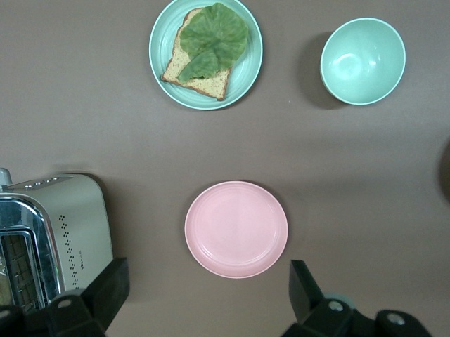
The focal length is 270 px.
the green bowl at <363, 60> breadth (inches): 5.2
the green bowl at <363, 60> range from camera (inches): 18.7
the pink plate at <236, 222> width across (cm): 19.9
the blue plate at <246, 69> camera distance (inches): 19.2
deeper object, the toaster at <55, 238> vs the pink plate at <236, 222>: pink plate
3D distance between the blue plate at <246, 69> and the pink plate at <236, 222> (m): 0.291
